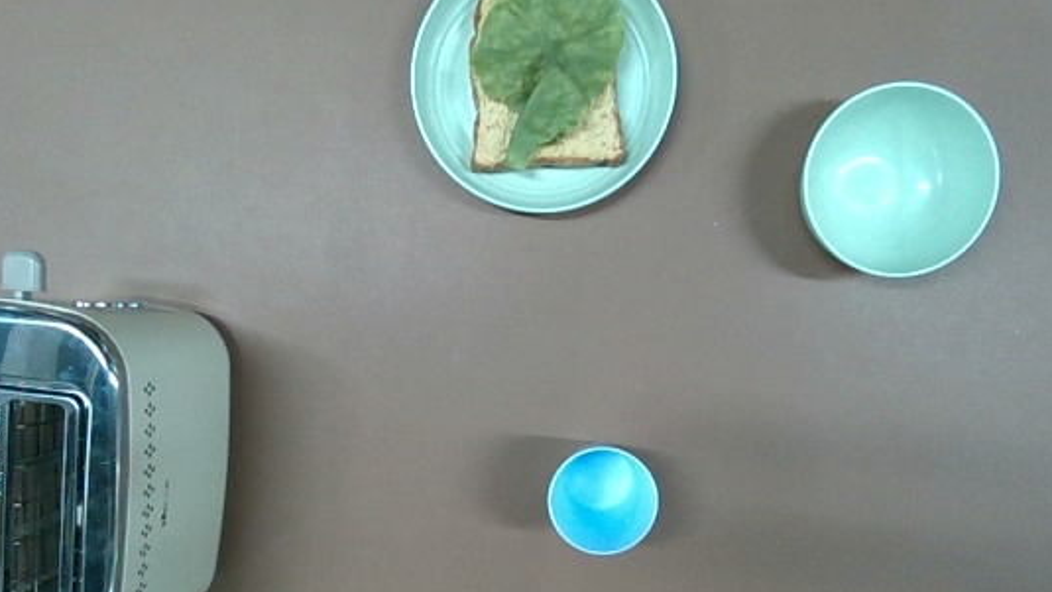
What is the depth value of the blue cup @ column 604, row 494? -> 60.1 cm.
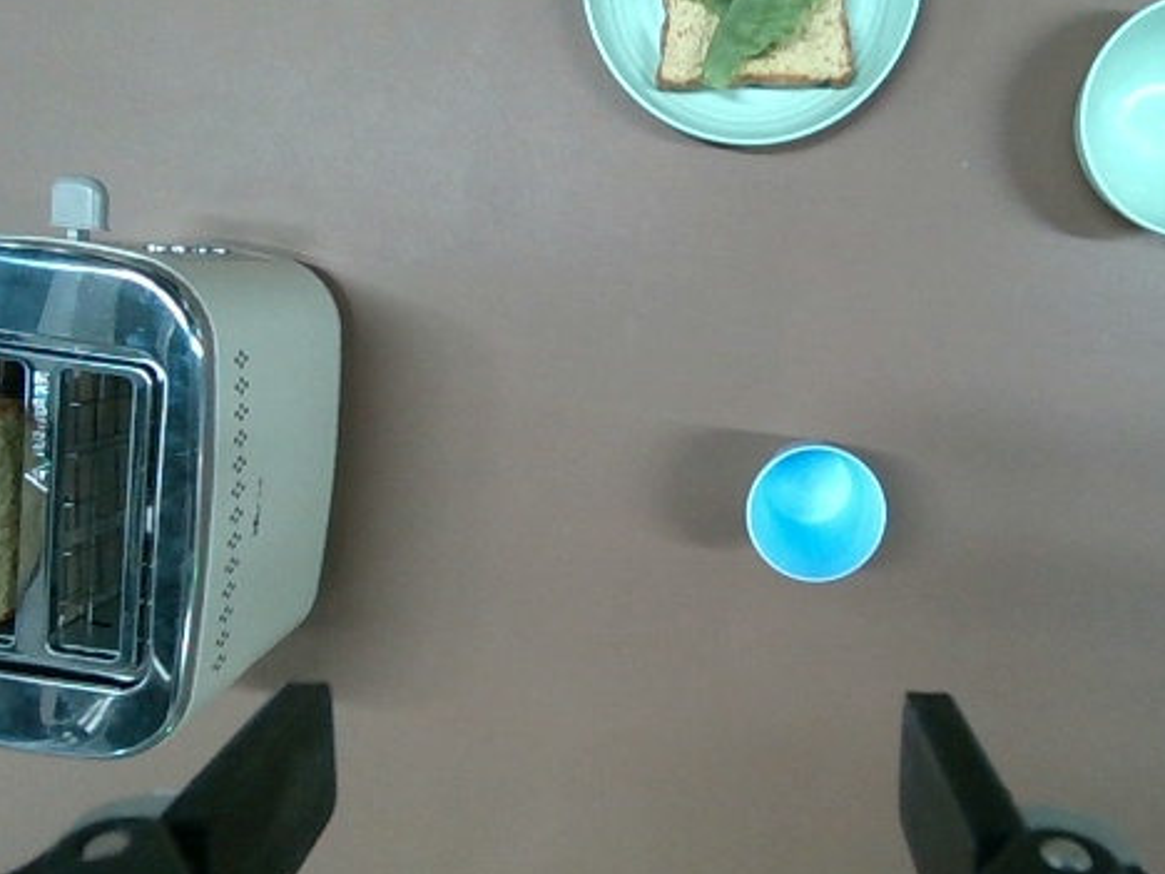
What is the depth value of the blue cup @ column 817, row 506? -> 60.0 cm.
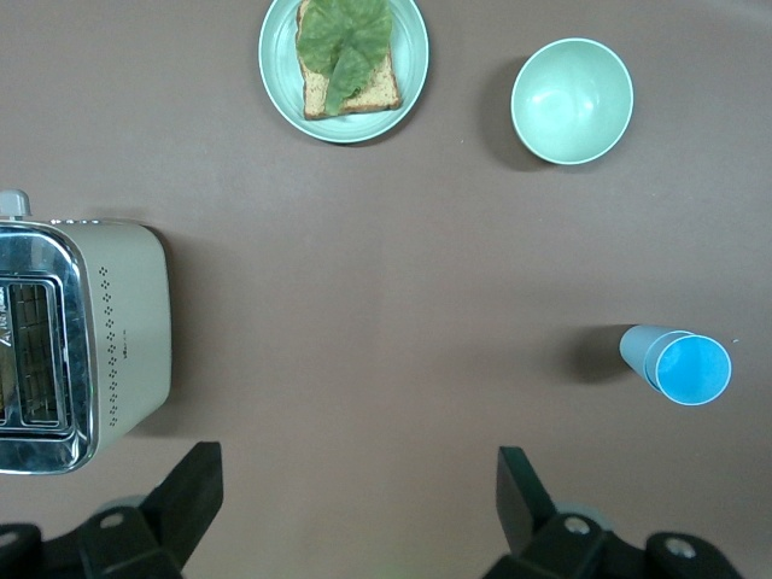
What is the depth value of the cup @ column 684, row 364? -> 52.8 cm.
